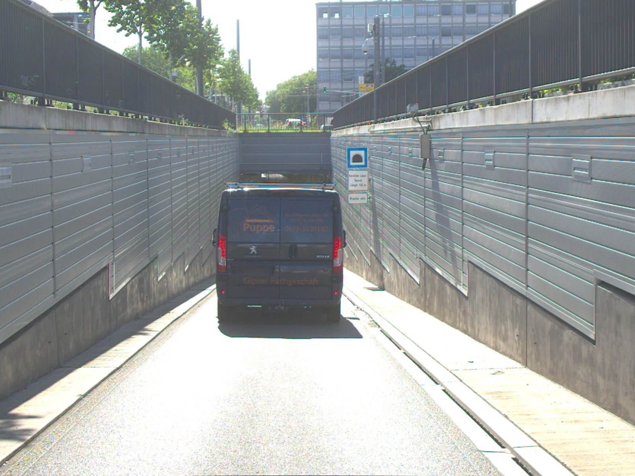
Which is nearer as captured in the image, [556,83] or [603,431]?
[603,431]

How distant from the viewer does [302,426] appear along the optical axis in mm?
10557

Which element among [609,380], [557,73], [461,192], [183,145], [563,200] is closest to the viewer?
[609,380]

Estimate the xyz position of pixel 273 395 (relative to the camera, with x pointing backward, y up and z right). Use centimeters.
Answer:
(-1251, -144, -40)

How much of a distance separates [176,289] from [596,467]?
62.4 feet

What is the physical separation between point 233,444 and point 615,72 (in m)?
4.64

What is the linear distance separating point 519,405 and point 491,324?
219 inches

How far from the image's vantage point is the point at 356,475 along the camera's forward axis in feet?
27.7

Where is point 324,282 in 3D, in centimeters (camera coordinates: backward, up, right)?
(-2095, -68, 11)

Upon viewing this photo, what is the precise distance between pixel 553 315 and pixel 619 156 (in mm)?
3148

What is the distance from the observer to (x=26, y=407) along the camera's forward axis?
11.0 m

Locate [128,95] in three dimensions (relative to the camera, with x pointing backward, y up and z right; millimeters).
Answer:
(-21377, 2232, -2973)

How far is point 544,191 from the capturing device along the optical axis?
531 inches

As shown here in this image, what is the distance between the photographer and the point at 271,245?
20.9 m

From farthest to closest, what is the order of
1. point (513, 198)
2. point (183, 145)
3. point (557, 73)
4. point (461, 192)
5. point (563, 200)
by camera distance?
point (183, 145) > point (461, 192) > point (513, 198) > point (557, 73) > point (563, 200)

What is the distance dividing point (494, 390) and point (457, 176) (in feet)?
28.0

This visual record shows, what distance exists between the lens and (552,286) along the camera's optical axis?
1310cm

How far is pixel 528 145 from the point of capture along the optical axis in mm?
14469

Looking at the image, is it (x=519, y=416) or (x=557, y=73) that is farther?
(x=557, y=73)

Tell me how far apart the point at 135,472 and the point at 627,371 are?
3.93 m

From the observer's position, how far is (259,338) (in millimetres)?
19495

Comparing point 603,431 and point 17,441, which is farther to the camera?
point 603,431

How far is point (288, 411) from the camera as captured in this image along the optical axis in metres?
11.4
